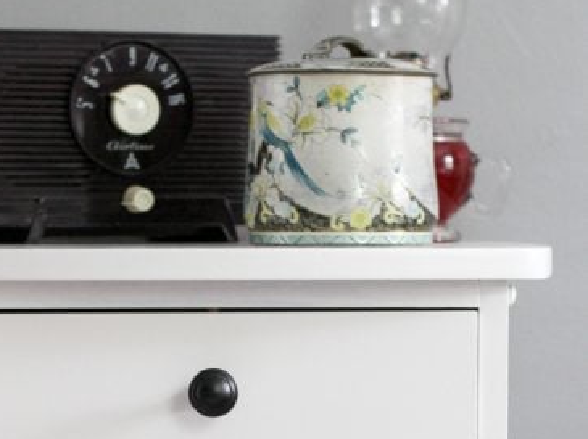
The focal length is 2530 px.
(1) What's the z-distance of the jar lid at (345, 63) from the camera in m? Number only.
Solution: 1.63
(2) At what distance from the camera does the vintage black radio at (74, 132) appear in m? Number only.
Solution: 1.77
(3) Let me know the depth of the floral ceramic jar at (342, 150). In m, please. Number only.
Solution: 1.63
(4) Find the depth of the spot at pixel (546, 386). In m, please. Number only.
Solution: 1.97
(5) Has the spot at pixel (440, 21) got more than 0.7 meters of space between it and the camera? Write 1 for yes and 0 for no.
Solution: 1
(6) Give the depth of the spot at pixel (171, 143) relative to the camera. In m, please. Number only.
Solution: 1.79
(7) Please compute the straight-line distance between the floral ceramic jar at (342, 150) and the jar lid at (345, 63). In m, please. Number only.
Solution: 0.06
